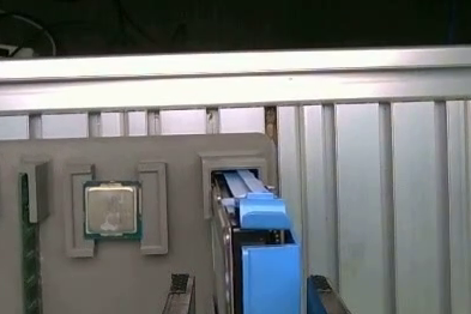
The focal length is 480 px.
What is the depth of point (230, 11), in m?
1.148
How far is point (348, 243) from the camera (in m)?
0.328
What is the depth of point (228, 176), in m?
0.269
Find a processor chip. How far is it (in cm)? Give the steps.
Location: (112, 201)
Edge pixels: (85, 210), (139, 210)
Span in the image = 139 − 85 = 54 px
Real span ≈ 3.4 cm
Distance from the camera = focal length × real span ÷ span in the image = 480 × 3.4 ÷ 54 = 30.2 cm
